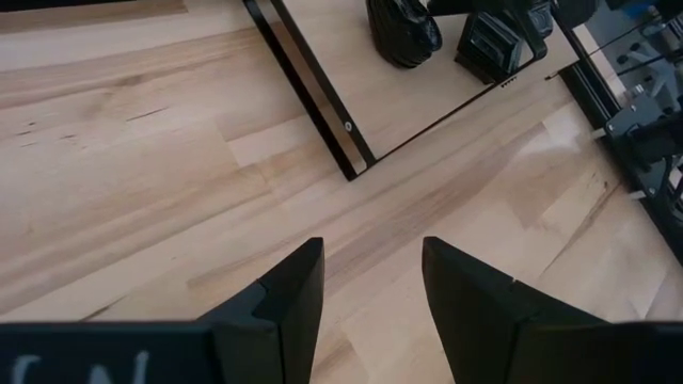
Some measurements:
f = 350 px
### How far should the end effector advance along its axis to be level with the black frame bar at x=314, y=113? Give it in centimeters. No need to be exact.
22 centimeters

